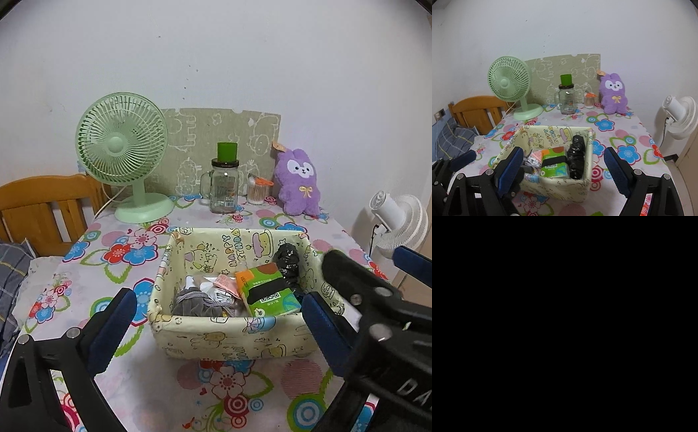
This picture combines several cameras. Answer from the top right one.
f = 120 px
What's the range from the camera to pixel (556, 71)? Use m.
The camera is 0.615 meters from pixel (556, 71).
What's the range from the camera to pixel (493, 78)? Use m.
The camera is 0.425 meters from pixel (493, 78).
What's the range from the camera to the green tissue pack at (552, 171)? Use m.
The camera is 0.185 meters from the green tissue pack at (552, 171).
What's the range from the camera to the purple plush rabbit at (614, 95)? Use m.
The camera is 0.500 meters from the purple plush rabbit at (614, 95).
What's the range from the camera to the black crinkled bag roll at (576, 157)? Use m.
The camera is 0.228 meters from the black crinkled bag roll at (576, 157).
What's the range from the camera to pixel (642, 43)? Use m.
The camera is 0.470 meters from pixel (642, 43).
